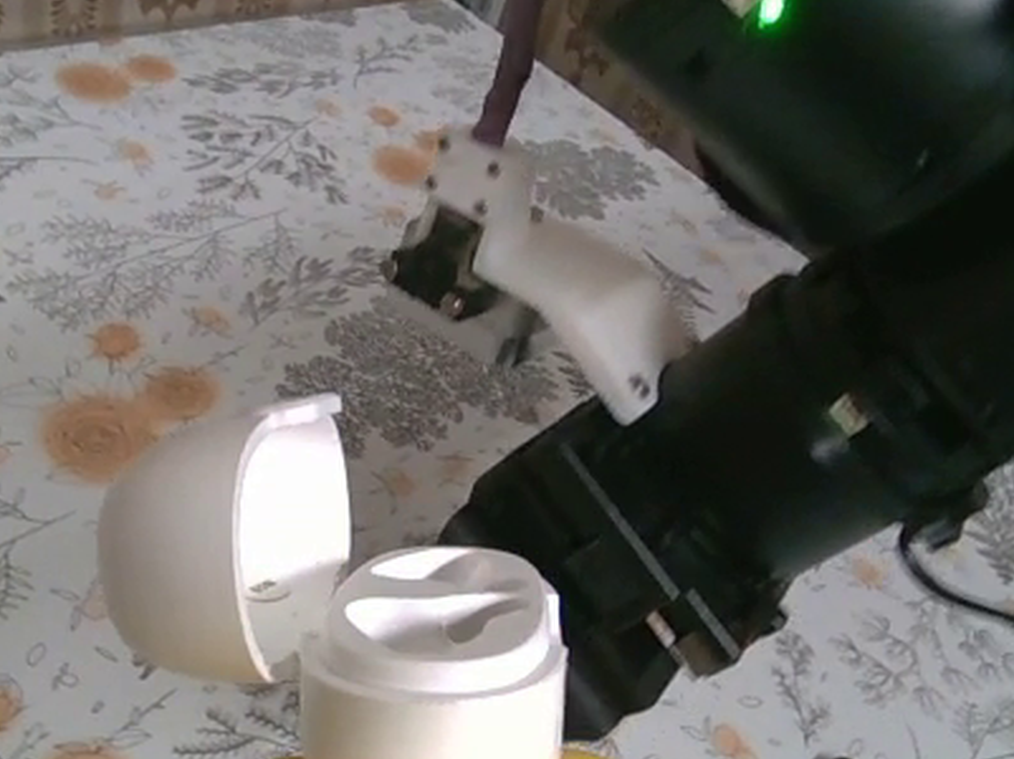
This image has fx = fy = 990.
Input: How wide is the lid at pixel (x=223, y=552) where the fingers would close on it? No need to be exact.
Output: 2 centimetres.
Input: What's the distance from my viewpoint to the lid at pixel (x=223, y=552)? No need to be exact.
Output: 7 centimetres.
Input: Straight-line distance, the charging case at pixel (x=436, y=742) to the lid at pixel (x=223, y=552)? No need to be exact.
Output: 2 centimetres.
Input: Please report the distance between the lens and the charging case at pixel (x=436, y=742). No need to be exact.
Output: 7 centimetres.
